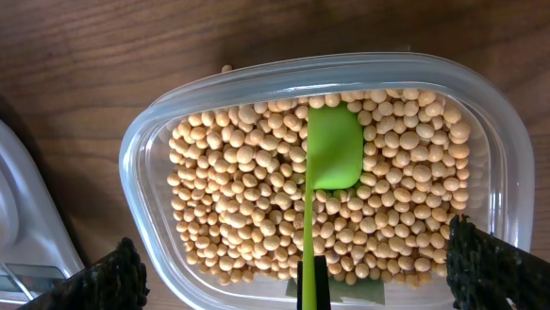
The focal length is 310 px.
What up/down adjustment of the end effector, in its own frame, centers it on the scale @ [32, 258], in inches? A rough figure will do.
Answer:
5 inches down.
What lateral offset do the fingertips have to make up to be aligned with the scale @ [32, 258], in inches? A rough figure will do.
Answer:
9 inches left.
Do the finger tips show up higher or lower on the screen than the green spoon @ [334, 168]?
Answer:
Lower.
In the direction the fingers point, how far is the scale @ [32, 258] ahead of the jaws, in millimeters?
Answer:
Roughly 132 millimeters.
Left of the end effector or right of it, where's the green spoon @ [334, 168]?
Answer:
Right.
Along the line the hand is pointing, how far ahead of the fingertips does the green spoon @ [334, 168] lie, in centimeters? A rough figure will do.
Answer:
Roughly 5 centimeters.
